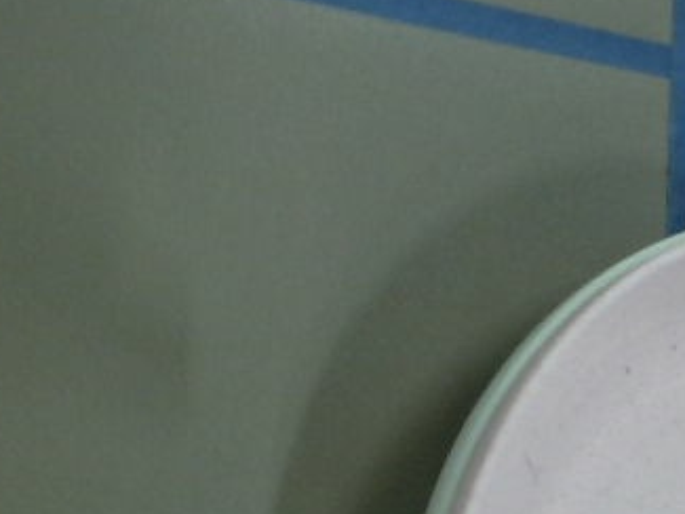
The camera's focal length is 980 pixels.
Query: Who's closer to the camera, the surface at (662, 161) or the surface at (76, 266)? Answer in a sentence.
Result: Measured from the camera, the closer of the surface at (662, 161) and the surface at (76, 266) is the surface at (76, 266).
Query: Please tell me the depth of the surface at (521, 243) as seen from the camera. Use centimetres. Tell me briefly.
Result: The surface at (521, 243) is at a depth of 26.3 centimetres.
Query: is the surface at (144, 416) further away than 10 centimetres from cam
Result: Yes.
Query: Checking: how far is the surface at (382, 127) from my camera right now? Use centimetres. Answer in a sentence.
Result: The surface at (382, 127) has a depth from the camera of 24.8 centimetres.
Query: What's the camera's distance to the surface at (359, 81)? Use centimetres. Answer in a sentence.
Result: The camera is separated from the surface at (359, 81) by 24.5 centimetres.
